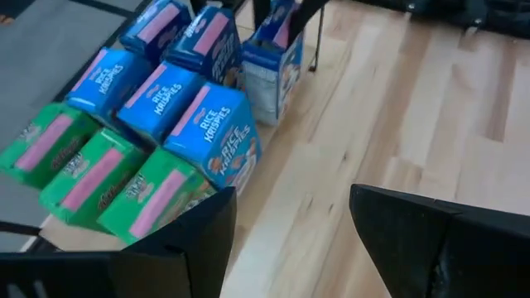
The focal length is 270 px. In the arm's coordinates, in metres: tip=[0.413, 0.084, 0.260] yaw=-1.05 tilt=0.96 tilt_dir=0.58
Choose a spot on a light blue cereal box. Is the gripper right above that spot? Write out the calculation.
Light blue cereal box: at (212, 139)
Where the gripper would land: (294, 288)
Gap right in the image ~ -0.060 m
Gap up in the image ~ 0.084 m
Image right, in the arm's axes = (cos(yaw), sin(yaw)) = (cos(-1.05), sin(-1.05)) = (0.498, -0.867)
Image up, in the arm's axes = (-sin(yaw), cos(yaw)) = (0.867, 0.498)
Move = gap right * image right + gap up * image up = -0.060 * (0.498, -0.867) + 0.084 * (0.867, 0.498) = (0.043, 0.094) m
Target = tip + move = (0.413, 0.084) + (0.043, 0.094) = (0.456, 0.178) m
Length of the move = sqrt(0.043**2 + 0.094**2) = 0.103 m
Lined up (within 0.02 m)? 0.103 >= 0.02, so no
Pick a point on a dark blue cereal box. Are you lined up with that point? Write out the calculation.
Dark blue cereal box: at (161, 24)
Where the gripper would land: (294, 288)
Gap right in the image ~ -0.127 m
Gap up in the image ~ 0.225 m
Image right, in the arm's axes = (cos(yaw), sin(yaw)) = (cos(-1.05), sin(-1.05)) = (0.498, -0.867)
Image up, in the arm's axes = (-sin(yaw), cos(yaw)) = (0.867, 0.498)
Move = gap right * image right + gap up * image up = -0.127 * (0.498, -0.867) + 0.225 * (0.867, 0.498) = (0.132, 0.222) m
Target = tip + move = (0.413, 0.084) + (0.132, 0.222) = (0.545, 0.306) m
Length of the move = sqrt(0.132**2 + 0.222**2) = 0.258 m
Lined up (within 0.02 m)? 0.258 >= 0.02, so no
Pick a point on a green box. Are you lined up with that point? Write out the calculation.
Green box: at (168, 187)
Where the gripper would land: (294, 288)
Gap right in the image ~ -0.089 m
Gap up in the image ~ 0.044 m
Image right, in the arm's axes = (cos(yaw), sin(yaw)) = (cos(-1.05), sin(-1.05)) = (0.498, -0.867)
Image up, in the arm's axes = (-sin(yaw), cos(yaw)) = (0.867, 0.498)
Move = gap right * image right + gap up * image up = -0.089 * (0.498, -0.867) + 0.044 * (0.867, 0.498) = (-0.006, 0.099) m
Target = tip + move = (0.413, 0.084) + (-0.006, 0.099) = (0.407, 0.183) m
Length of the move = sqrt((-0.006)**2 + 0.099**2) = 0.099 m
Lined up (within 0.02 m)? 0.099 >= 0.02, so no
